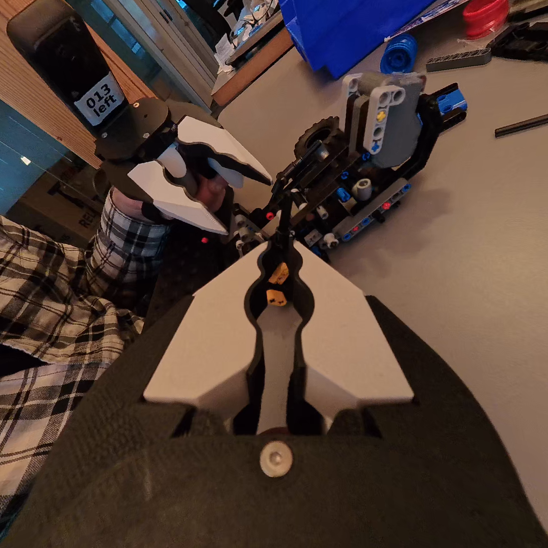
Does the camera see pixel column 321, row 148 at a greater distance than pixel column 149, row 454?
=> yes
Would you say pixel column 219, row 457 is behind pixel column 399, row 234, depth-wise, from the camera's view?
=> no
What depth does the camera see pixel column 47, row 174 at? Reply in plain English.
=> 259.8 cm or so.
what is distance between pixel column 145, row 76 and pixel column 399, row 234
Reply in plain English.
=> Around 466.0 cm, point to point.
